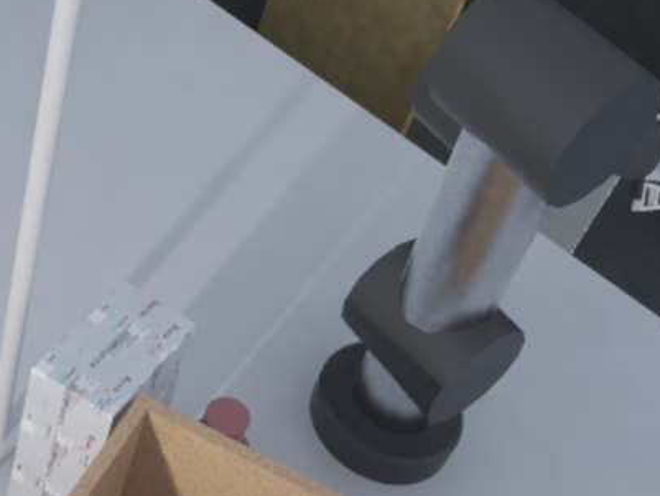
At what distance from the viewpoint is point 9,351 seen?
2.112 ft

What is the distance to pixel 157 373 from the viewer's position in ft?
1.989

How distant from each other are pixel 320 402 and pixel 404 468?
0.282 feet

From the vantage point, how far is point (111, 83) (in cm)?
108.2

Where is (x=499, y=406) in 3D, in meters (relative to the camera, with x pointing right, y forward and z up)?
(0.158, 0.907, -0.147)

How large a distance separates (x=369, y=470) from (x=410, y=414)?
5.7 centimetres

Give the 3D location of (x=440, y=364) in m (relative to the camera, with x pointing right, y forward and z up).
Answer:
(0.080, 0.710, -0.085)

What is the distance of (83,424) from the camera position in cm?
58.0

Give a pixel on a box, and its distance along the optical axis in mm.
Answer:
[89, 397], 569 mm

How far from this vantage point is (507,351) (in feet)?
2.459

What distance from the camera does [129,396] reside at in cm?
57.8

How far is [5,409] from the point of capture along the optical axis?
685 mm

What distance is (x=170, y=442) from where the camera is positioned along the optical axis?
22.99 inches
